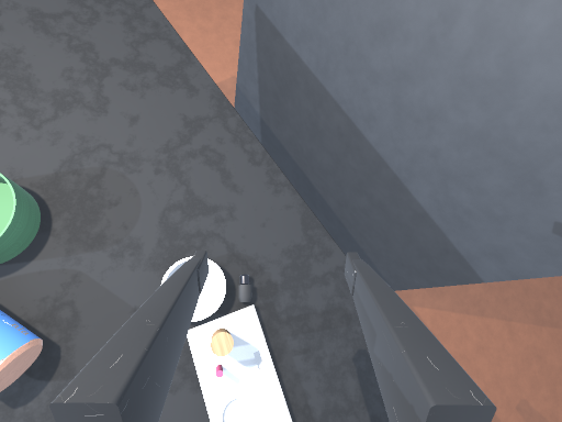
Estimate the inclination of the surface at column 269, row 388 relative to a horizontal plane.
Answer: 0 degrees.
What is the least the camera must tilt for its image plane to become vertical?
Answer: 69 degrees.
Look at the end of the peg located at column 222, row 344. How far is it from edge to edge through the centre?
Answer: 2.5 cm.
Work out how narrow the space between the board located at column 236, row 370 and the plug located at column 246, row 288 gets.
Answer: 0.5 cm.
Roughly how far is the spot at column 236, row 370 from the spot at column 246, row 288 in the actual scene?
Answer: 10.0 cm.
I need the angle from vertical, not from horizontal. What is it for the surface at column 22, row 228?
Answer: 2 degrees.
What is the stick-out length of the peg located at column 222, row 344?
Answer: 5.8 cm.
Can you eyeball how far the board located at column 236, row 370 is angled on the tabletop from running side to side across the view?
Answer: 69 degrees.
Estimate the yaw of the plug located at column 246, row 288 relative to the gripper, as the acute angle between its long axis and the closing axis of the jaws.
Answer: 86 degrees.
